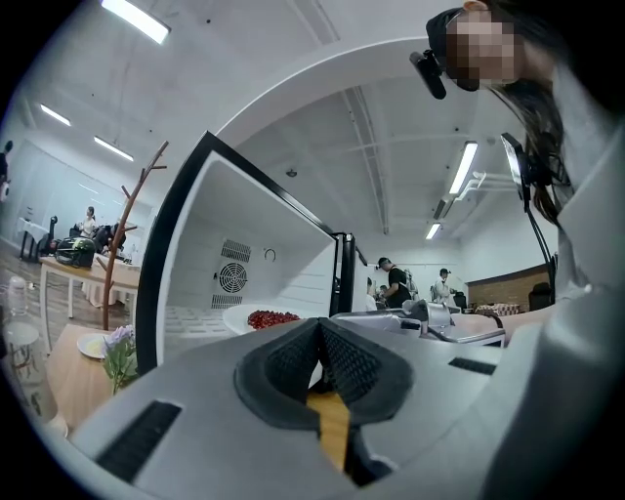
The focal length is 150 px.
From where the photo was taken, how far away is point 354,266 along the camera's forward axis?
0.420 metres

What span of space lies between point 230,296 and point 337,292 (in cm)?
29.4

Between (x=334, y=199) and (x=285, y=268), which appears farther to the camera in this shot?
(x=334, y=199)

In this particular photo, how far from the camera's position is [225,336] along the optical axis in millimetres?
177

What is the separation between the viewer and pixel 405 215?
159.42 inches

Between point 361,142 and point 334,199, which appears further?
point 334,199

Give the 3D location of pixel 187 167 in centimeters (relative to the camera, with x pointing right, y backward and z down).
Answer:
(-14.4, -12.4, -9.2)

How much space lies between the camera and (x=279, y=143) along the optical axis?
7.466 ft

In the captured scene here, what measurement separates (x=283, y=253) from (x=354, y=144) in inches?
101.04

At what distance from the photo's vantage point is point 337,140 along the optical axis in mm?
2131

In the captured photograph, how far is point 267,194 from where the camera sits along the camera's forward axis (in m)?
0.231

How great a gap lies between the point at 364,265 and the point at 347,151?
8.141 ft

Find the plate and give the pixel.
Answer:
(240,320)

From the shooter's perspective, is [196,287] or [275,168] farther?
[275,168]

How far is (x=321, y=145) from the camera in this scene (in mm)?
2265

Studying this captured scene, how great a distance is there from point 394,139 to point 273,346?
9.508 ft

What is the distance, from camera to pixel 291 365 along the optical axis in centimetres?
7.4

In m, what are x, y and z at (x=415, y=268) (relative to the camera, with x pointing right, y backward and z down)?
(3.610, -4.619, 0.689)
